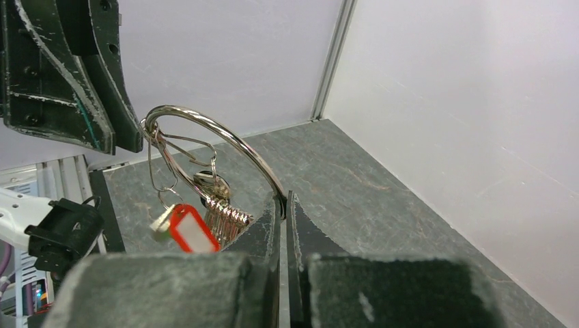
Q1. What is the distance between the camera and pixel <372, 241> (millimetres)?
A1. around 668 millimetres

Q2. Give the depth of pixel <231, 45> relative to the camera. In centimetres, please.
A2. around 73.1 centimetres

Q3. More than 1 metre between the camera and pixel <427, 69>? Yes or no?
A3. no

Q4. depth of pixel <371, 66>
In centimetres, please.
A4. around 84.9 centimetres

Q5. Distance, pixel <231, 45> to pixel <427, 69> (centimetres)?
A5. around 48.7 centimetres

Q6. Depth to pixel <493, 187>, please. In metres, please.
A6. around 0.661 metres

